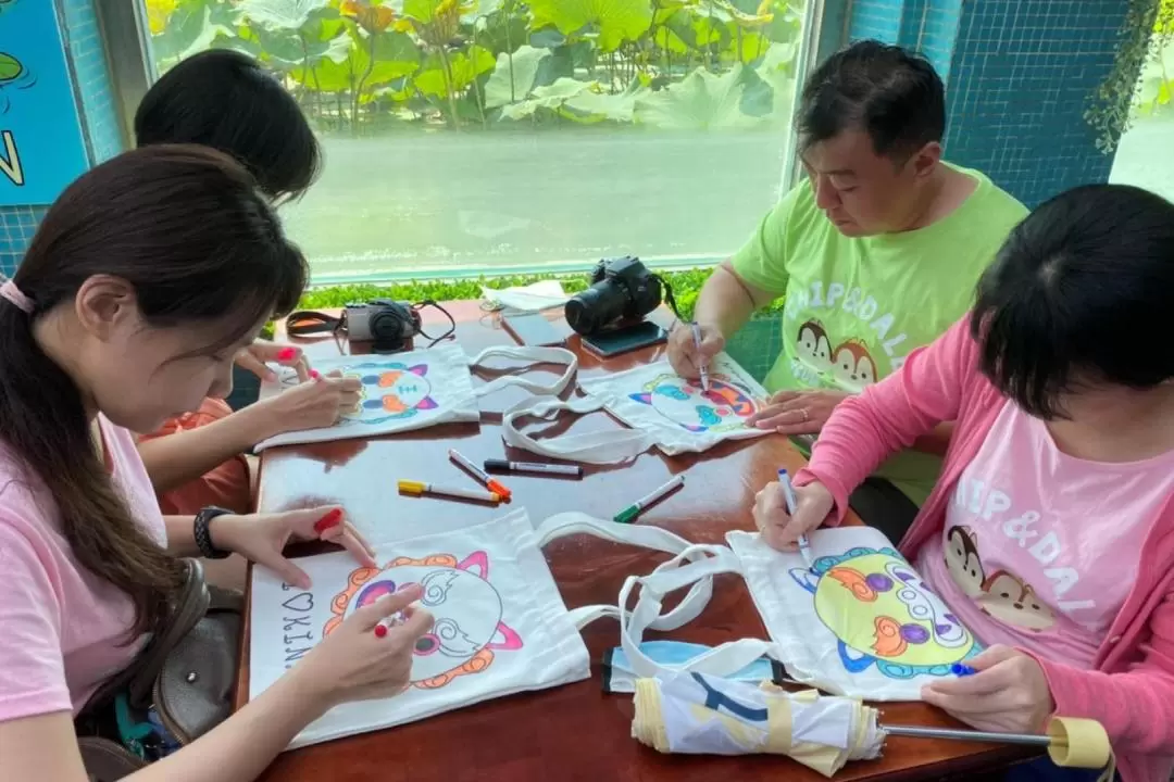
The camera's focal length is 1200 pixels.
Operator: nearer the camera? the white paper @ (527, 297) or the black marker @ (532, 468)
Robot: the black marker
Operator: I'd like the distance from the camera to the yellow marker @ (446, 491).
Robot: 4.8 ft
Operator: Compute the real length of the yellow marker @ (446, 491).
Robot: 0.4 ft
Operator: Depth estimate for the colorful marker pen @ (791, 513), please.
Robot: 4.6 ft
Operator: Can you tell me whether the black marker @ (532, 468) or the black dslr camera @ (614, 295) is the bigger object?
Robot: the black dslr camera
